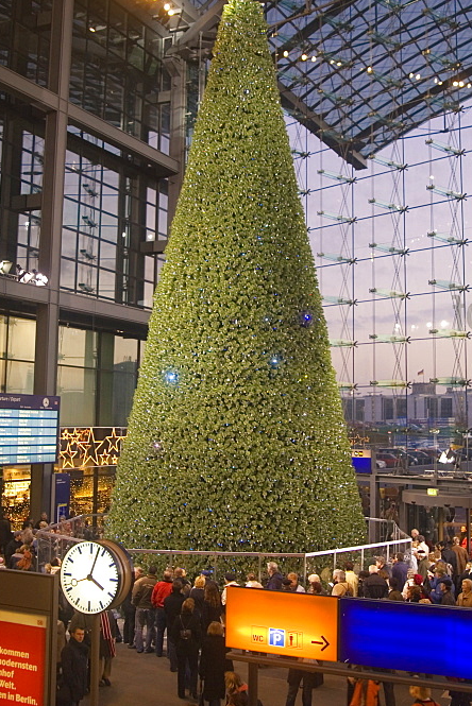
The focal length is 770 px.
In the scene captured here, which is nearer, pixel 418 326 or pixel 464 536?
pixel 464 536

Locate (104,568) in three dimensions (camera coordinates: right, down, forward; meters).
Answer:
(-1.05, 1.73, 6.44)

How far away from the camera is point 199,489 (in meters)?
11.9

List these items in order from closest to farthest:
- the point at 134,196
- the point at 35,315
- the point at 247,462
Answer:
the point at 247,462, the point at 35,315, the point at 134,196

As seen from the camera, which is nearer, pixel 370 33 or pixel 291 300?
pixel 291 300

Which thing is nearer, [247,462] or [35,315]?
[247,462]

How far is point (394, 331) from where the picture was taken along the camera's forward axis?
2637 centimetres

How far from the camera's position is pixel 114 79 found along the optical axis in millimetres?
25649

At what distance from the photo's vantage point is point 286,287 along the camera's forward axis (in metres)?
12.4

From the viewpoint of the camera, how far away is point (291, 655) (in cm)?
554

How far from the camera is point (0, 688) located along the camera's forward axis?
6.34m

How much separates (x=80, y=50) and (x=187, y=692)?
68.5 ft

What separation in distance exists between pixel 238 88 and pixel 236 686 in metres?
9.61

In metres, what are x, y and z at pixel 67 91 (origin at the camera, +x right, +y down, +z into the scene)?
(-4.92, -7.63, 22.23)

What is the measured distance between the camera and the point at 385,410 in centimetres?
2634

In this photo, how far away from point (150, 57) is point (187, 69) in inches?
55.7

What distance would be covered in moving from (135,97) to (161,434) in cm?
1773

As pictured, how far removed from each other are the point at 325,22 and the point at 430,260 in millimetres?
8533

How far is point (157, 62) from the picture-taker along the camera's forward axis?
27.8 metres

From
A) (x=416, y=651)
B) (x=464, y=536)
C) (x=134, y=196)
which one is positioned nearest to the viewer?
(x=416, y=651)

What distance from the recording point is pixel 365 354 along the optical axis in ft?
90.0

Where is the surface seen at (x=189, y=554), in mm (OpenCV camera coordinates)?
(-662, 2919, 11556)

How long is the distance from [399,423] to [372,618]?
21.1 meters
